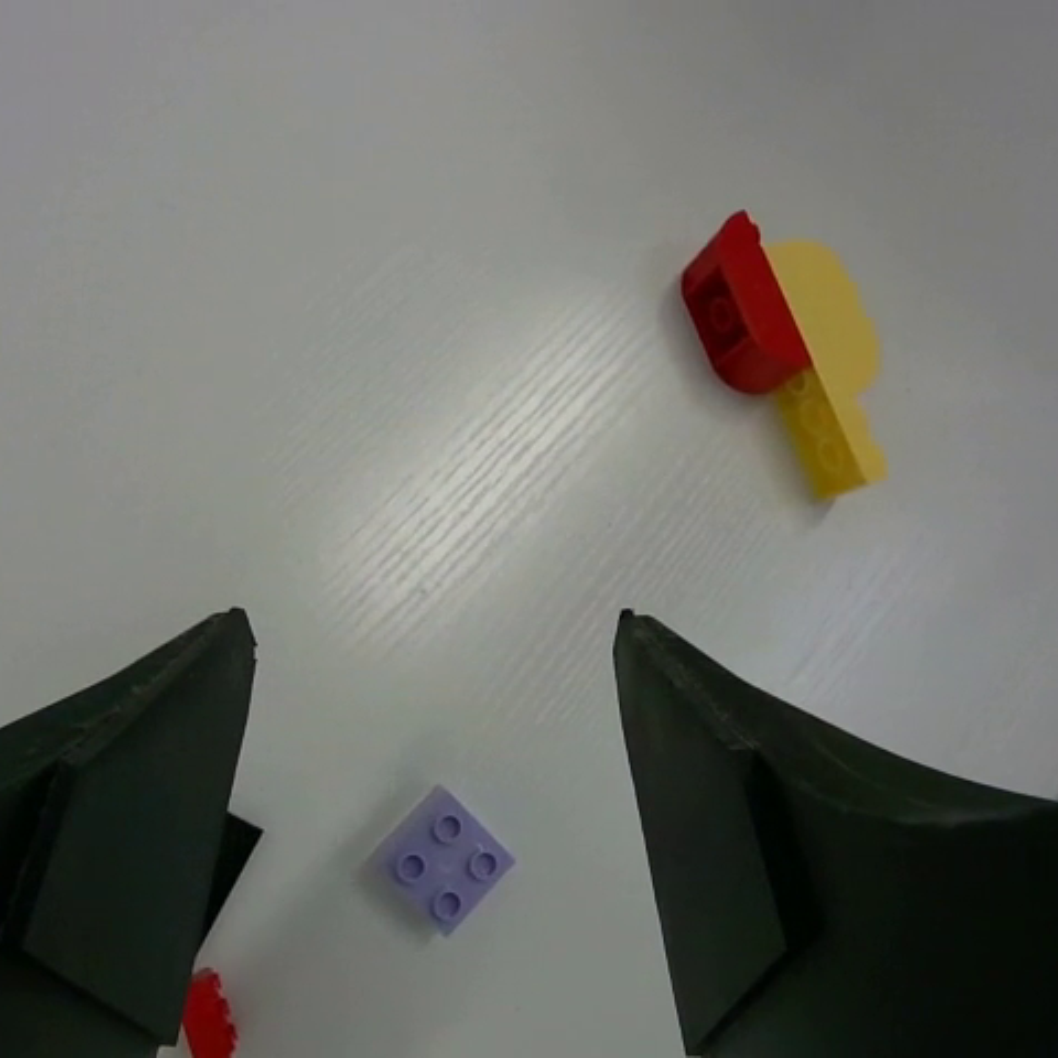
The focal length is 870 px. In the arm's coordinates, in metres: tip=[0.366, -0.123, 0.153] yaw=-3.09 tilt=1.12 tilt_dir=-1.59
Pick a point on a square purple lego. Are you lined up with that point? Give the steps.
Square purple lego: at (444, 860)
Where the gripper would land, going straight down: (387, 688)
Offset right in the picture ≈ 0.017 m
Offset up in the picture ≈ -0.054 m
Picture right, in the arm's axes = (cos(yaw), sin(yaw)) = (cos(-3.09), sin(-3.09)) = (-0.999, -0.052)
Picture up, in the arm's axes = (-sin(yaw), cos(yaw)) = (0.052, -0.999)
Move = offset right × picture right + offset up × picture up = 0.017 × (-0.999, -0.052) + (-0.054) × (0.052, -0.999) = (-0.020, 0.053) m
New position = tip + move = (0.366, -0.123) + (-0.020, 0.053) = (0.346, -0.070) m
Length of the move = √((-0.020)² + 0.053²) = 0.057 m
Lined up (within 0.02 m)? 0.057 ≥ 0.02, so no
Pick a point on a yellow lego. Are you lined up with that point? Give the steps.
Yellow lego: at (829, 430)
Where the gripper would land, going straight down: (387, 688)
Offset right in the picture ≈ 0.159 m
Offset up in the picture ≈ 0.091 m
Picture right, in the arm's axes = (cos(yaw), sin(yaw)) = (cos(-3.09), sin(-3.09)) = (-0.999, -0.052)
Picture up, in the arm's axes = (-sin(yaw), cos(yaw)) = (0.052, -0.999)
Move = offset right × picture right + offset up × picture up = 0.159 × (-0.999, -0.052) + 0.091 × (0.052, -0.999) = (-0.154, -0.099) m
New position = tip + move = (0.366, -0.123) + (-0.154, -0.099) = (0.212, -0.222) m
Length of the move = √((-0.154)² + (-0.099)²) = 0.183 m
Lined up (within 0.02 m)? 0.183 ≥ 0.02, so no
